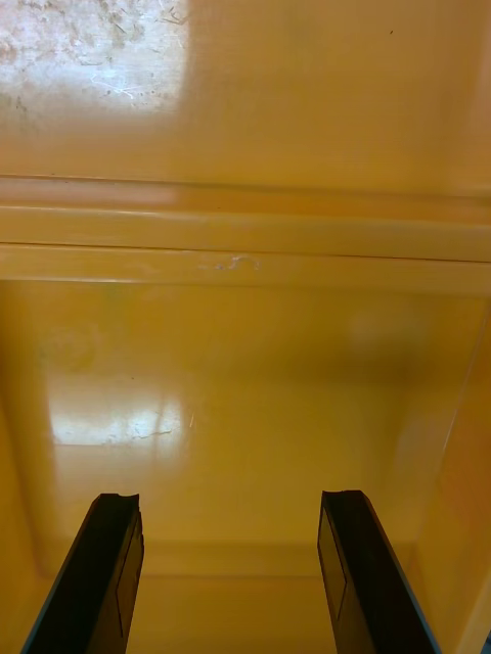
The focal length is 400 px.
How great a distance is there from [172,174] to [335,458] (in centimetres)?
21.4

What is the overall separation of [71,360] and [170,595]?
205 mm

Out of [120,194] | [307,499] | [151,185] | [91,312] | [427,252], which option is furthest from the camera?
[307,499]

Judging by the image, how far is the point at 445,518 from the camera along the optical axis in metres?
0.280

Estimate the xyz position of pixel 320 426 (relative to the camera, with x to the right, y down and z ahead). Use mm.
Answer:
(57, 74, 270)

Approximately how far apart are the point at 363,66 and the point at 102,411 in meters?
0.245

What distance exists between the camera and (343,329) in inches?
9.56

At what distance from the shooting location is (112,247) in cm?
15.6

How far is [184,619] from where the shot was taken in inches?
11.60

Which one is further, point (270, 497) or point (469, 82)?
point (270, 497)

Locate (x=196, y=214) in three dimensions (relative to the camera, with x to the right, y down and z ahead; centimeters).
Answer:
(-1.5, -3.9, 15.2)

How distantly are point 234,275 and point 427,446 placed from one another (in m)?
0.207

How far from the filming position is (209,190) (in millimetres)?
206

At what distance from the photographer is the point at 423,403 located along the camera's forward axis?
0.264 meters

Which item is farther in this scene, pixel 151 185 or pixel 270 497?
pixel 270 497

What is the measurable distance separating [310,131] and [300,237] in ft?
0.256

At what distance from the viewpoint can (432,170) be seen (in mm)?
209

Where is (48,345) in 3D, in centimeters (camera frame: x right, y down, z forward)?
(-11.4, 1.8, 24.4)

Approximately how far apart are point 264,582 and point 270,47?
36.7 cm

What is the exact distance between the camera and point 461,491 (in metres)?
0.264

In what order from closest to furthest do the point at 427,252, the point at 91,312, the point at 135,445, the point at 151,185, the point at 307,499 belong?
the point at 427,252
the point at 151,185
the point at 91,312
the point at 135,445
the point at 307,499

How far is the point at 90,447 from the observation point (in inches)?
10.77

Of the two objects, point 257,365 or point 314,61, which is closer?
point 314,61
